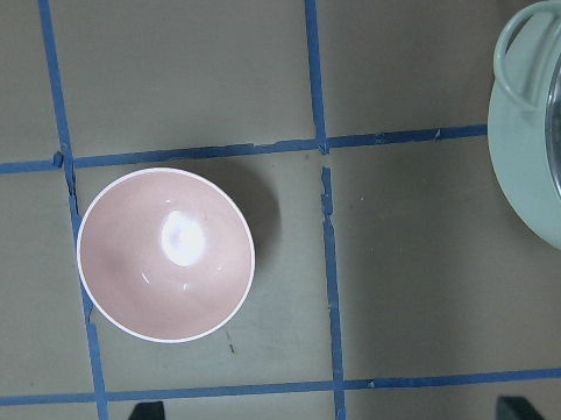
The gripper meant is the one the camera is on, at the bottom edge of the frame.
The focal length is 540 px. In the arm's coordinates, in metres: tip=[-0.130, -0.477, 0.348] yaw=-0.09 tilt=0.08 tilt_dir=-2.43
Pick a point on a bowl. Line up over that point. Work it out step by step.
Bowl: at (167, 256)
Going straight down, the gripper lands at: (318, 221)
Gap right in the picture ≈ -0.144 m
Gap up in the picture ≈ -0.034 m
Picture right, in the arm's axes = (cos(yaw), sin(yaw)) = (cos(-0.09), sin(-0.09)) = (0.996, -0.090)
Picture up, in the arm's axes = (-sin(yaw), cos(yaw)) = (0.090, 0.996)
Move = gap right × picture right + gap up × picture up = -0.144 × (0.996, -0.090) + (-0.034) × (0.090, 0.996) = (-0.146, -0.021) m
Goal = tip + move = (-0.130, -0.477) + (-0.146, -0.021) = (-0.276, -0.498) m
Distance to move = √((-0.146)² + (-0.021)²) = 0.148 m
Already lined up (within 0.02 m)? 0.148 ≥ 0.02, so no
